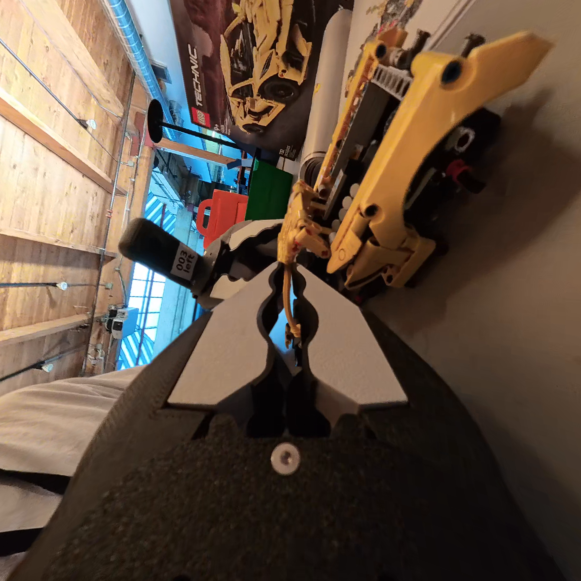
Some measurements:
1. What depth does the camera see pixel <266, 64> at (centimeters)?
41.4 cm
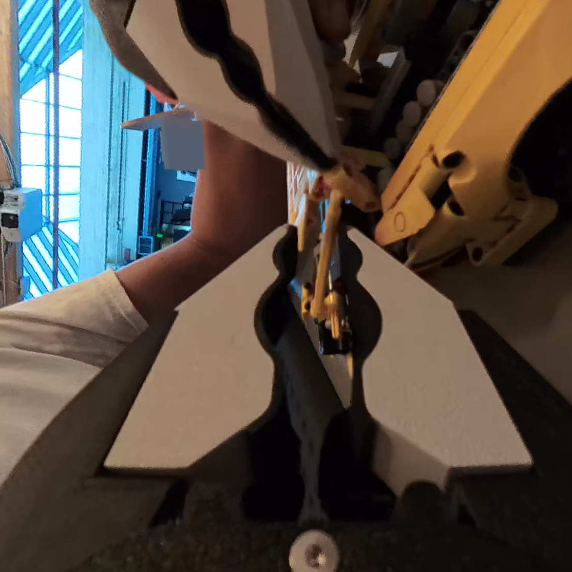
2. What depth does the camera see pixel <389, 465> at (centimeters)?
7.0 cm
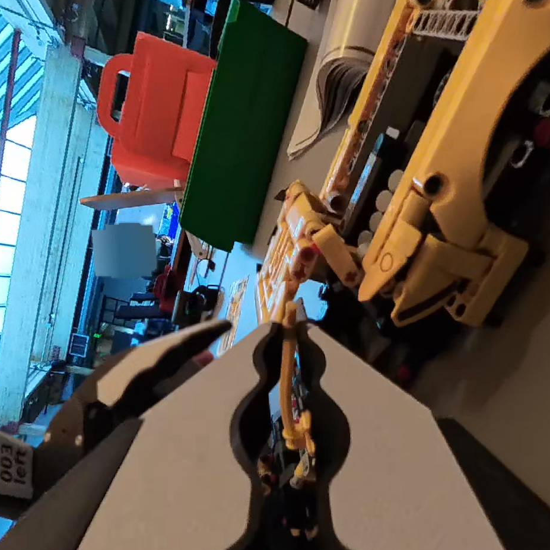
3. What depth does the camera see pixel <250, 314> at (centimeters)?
57.1 cm
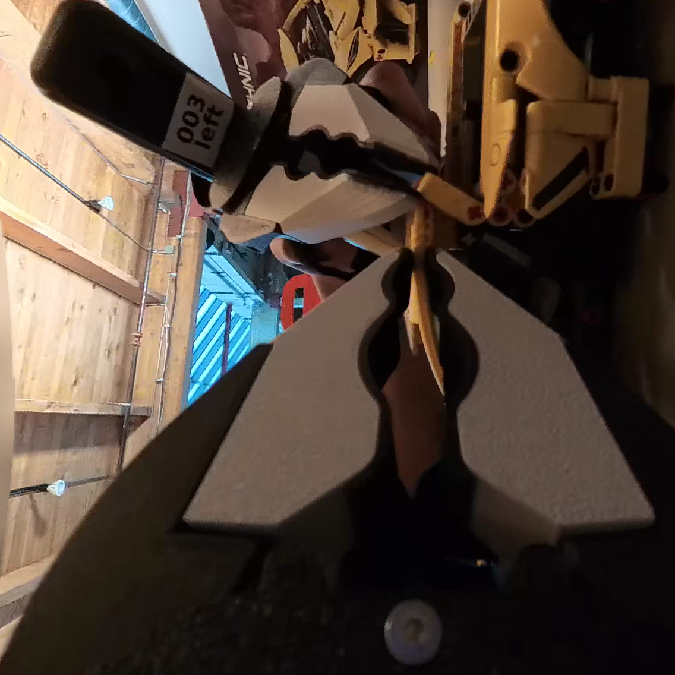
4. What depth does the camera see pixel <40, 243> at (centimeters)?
407.1 cm
